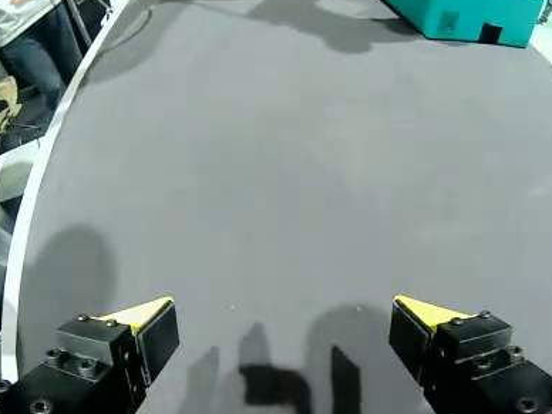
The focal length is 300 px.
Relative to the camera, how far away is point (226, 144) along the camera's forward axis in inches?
12.40

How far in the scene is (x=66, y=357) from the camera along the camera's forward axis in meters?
0.059

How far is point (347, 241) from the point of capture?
0.250m

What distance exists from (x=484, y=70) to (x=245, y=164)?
1.380ft

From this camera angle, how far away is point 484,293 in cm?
21.1

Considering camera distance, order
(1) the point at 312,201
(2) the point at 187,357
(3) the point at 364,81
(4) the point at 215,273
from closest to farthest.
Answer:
(2) the point at 187,357 → (4) the point at 215,273 → (1) the point at 312,201 → (3) the point at 364,81

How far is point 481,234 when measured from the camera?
0.240 meters

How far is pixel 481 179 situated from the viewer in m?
0.270

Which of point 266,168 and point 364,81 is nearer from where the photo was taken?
point 266,168

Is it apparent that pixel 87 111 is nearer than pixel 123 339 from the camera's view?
No

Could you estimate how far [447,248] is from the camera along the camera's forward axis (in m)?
0.237

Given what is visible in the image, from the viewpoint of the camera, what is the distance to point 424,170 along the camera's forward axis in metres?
0.281

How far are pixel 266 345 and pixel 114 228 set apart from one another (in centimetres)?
18.6

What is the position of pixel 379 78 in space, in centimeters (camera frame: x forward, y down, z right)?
(35.9, -16.9, 13.7)

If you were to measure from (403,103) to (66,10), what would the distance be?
6.310 feet

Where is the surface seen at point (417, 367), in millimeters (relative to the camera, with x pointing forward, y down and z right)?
(82, 54, 47)

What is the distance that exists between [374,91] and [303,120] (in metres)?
0.106

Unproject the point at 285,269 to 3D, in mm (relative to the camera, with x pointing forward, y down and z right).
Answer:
(242, 51, 7)

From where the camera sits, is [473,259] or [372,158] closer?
[473,259]

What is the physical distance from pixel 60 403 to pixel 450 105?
16.96 inches

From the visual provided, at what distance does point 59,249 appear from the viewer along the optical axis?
0.868ft

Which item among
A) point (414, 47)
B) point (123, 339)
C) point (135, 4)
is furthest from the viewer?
point (135, 4)

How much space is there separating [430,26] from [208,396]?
23.10 inches
